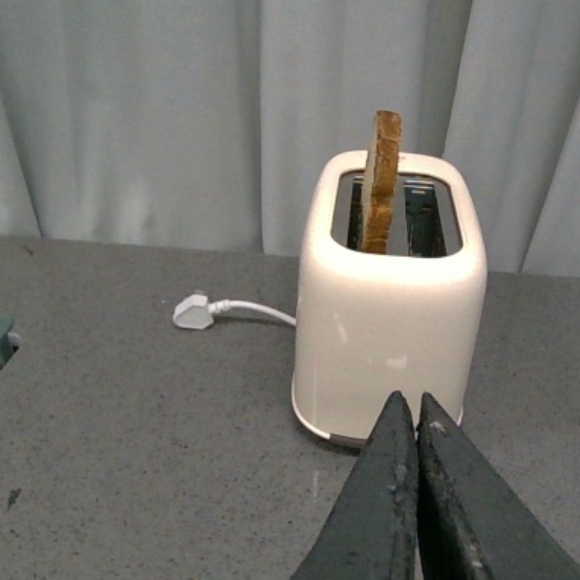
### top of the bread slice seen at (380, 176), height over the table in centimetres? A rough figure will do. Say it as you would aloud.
Twenty-four centimetres

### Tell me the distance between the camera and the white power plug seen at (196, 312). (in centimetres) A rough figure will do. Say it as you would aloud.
Fifty-nine centimetres

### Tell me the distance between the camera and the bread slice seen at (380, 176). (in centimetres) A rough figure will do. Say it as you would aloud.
Thirty-eight centimetres

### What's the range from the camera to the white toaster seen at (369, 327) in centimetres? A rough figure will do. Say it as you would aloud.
Forty centimetres

